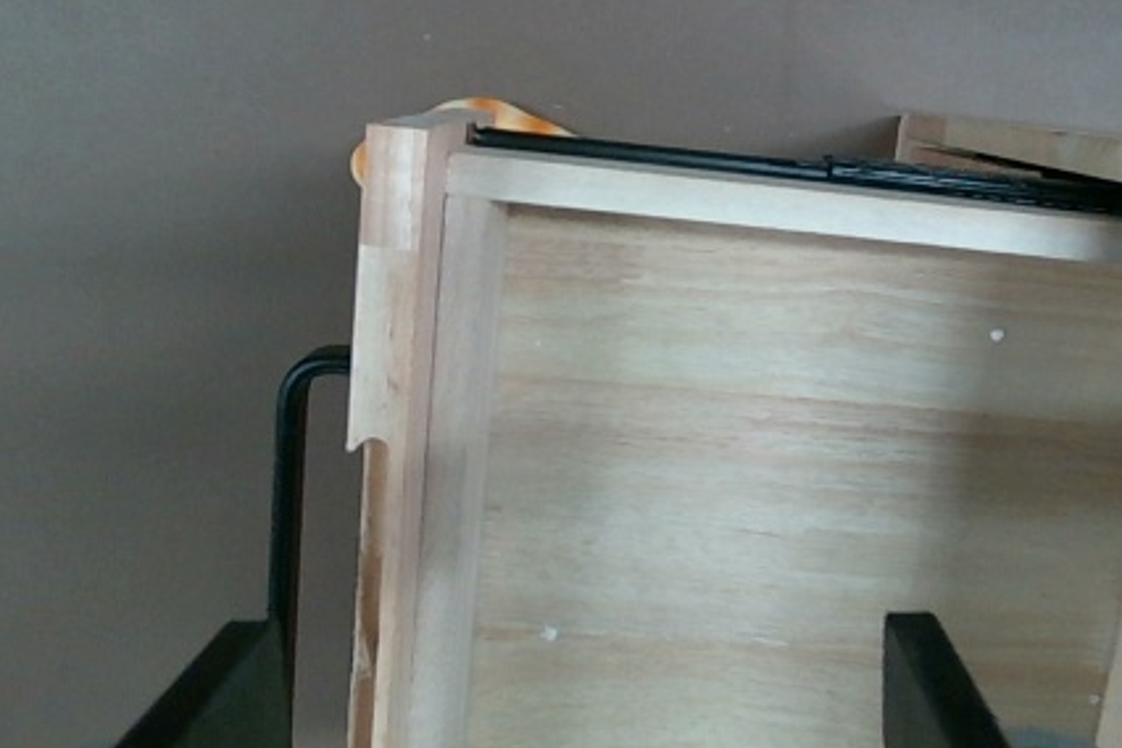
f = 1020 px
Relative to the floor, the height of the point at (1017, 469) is 0.21 meters.
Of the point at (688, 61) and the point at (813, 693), the point at (813, 693) is higher.
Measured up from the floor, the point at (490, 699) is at 0.21 meters.
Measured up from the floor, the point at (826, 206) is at 0.28 meters.
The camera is 0.59 meters above the floor.
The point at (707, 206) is 0.28 meters above the floor.
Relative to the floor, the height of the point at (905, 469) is 0.21 meters.
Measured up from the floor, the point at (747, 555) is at 0.21 meters.
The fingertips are 0.44 meters off the floor.
